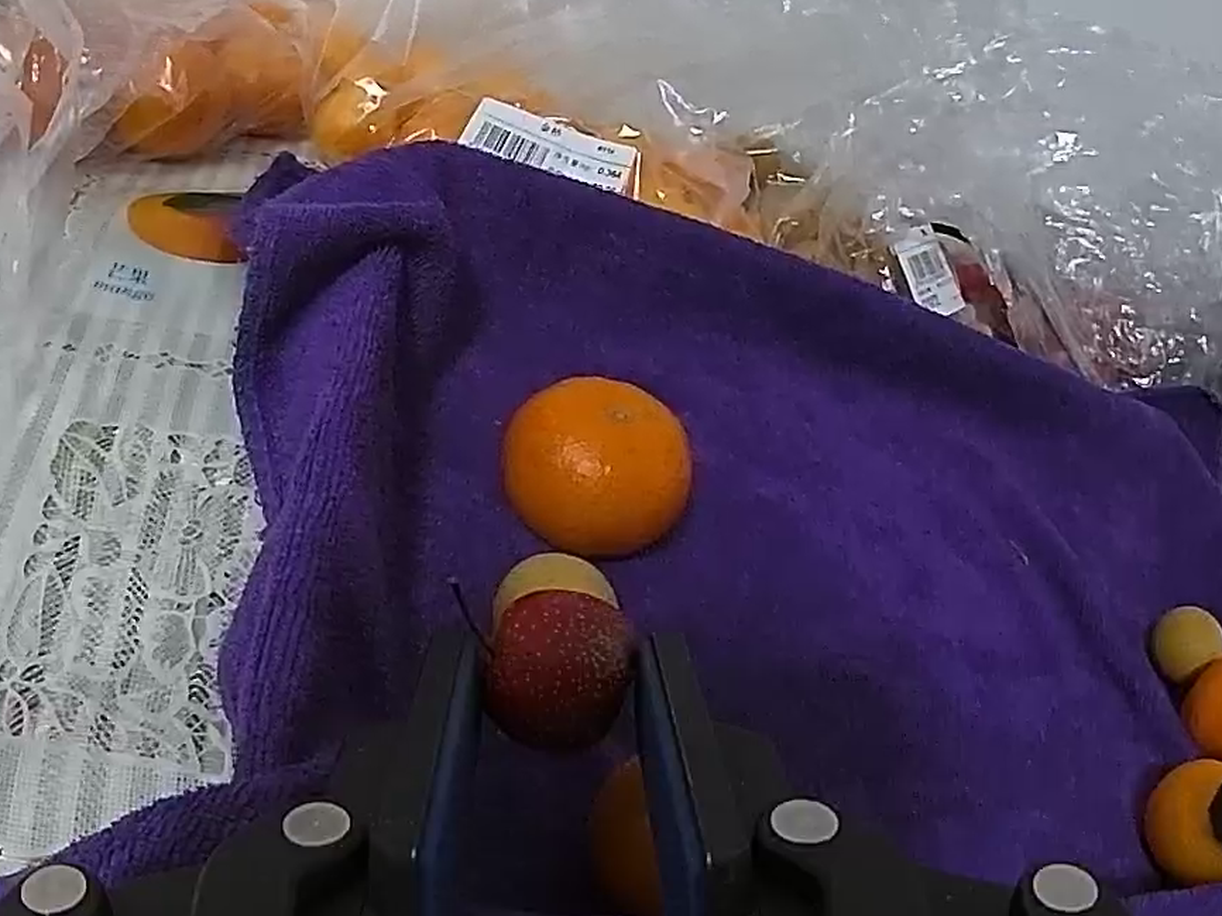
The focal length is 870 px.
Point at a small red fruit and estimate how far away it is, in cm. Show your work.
Pixel: (556, 678)
Endpoints: (547, 748), (569, 591)
Apparent size = sqrt((569 - 547)^2 + (748 - 591)^2) = 159 px
Actual size ≈ 2.2 cm
Distance from the camera = focal length * actual size / apparent size = 870 * 2.2 / 159 = 12.0 cm
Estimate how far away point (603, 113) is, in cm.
29.5
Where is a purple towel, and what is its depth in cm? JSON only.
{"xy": [924, 556], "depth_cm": 23.0}
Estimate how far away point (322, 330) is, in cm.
17.0
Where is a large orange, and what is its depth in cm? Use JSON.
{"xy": [1176, 824], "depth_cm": 16.2}
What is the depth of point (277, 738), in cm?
10.0
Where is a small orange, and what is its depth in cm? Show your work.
Pixel: (596, 460)
Endpoints: (503, 466), (690, 466)
Apparent size = 690 - 503 = 187 px
Actual size ≈ 4.0 cm
Distance from the camera = focal length * actual size / apparent size = 870 * 4.0 / 187 = 18.6 cm
